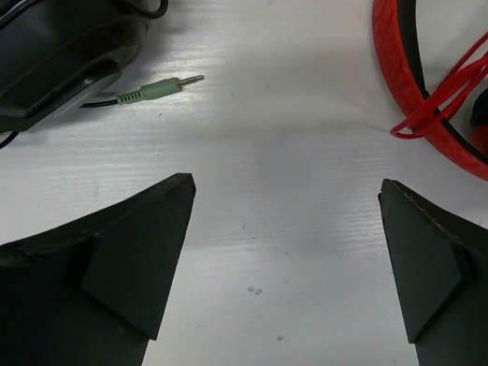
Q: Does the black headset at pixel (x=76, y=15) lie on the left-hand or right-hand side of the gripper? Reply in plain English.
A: To center on the black headset at pixel (x=76, y=15), the arm must translate left.
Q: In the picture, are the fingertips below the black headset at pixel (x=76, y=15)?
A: Yes.
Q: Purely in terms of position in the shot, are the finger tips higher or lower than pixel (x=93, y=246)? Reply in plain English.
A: In the shot, the finger tips appear higher than pixel (x=93, y=246).
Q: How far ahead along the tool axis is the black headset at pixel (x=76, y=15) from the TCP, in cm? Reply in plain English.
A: Looking down the gripper's axis, the fingertips are behind the black headset at pixel (x=76, y=15) by 4.0 centimeters.
